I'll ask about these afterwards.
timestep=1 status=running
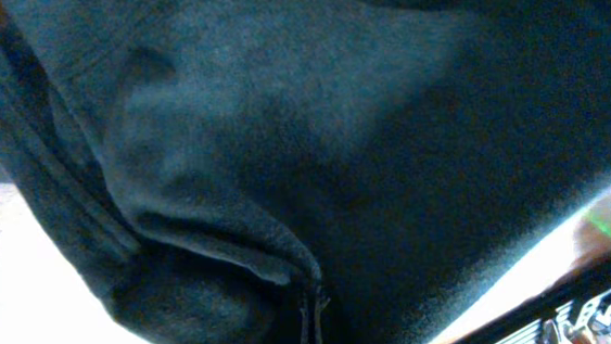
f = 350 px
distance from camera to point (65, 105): 14 cm.
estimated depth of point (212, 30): 14 cm.
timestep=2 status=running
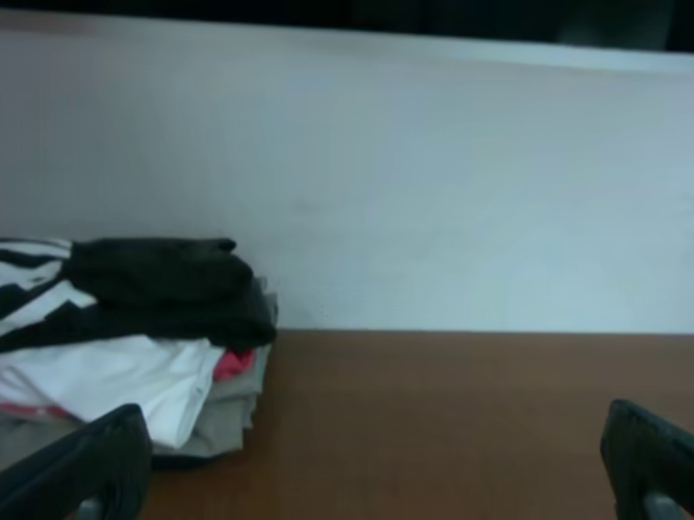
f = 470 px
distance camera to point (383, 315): 67 cm.
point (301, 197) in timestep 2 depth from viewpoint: 62 cm.
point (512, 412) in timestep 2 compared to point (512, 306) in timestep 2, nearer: Point (512, 412) in timestep 2.
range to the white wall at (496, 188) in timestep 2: 61 cm.
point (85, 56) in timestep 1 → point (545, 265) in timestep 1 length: 43 cm.
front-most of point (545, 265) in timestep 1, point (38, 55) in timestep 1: Point (38, 55) in timestep 1.
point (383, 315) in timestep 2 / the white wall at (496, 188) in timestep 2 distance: 23 cm.
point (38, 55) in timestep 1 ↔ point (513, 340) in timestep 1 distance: 50 cm.
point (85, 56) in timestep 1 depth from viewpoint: 14 cm.
